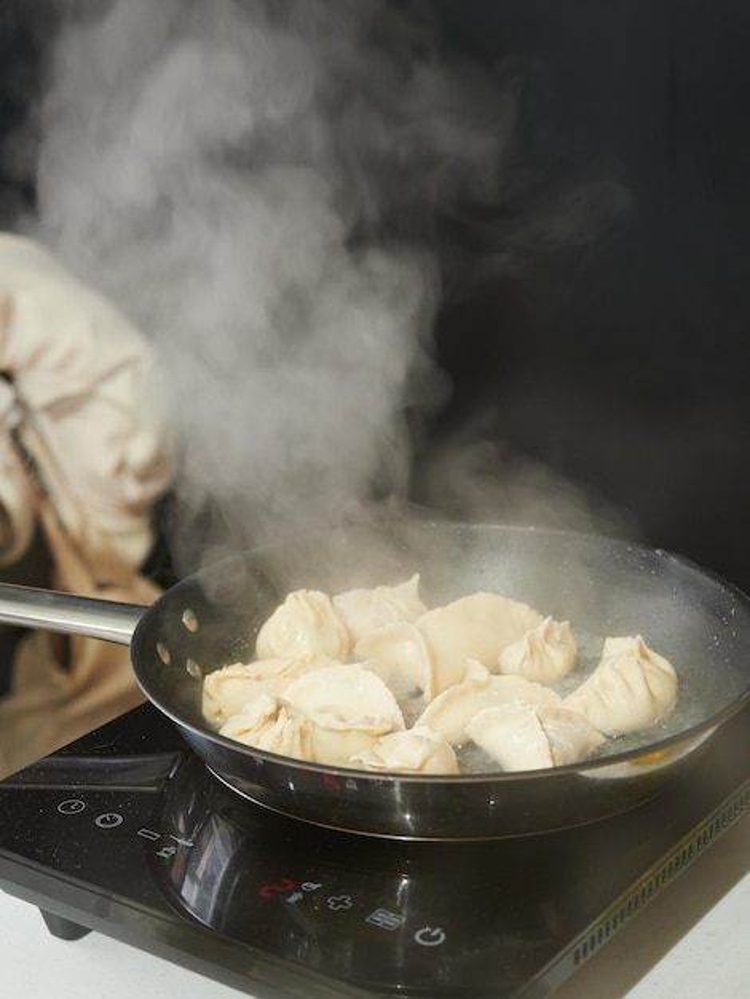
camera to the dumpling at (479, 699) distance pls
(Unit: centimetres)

around 88.3 cm

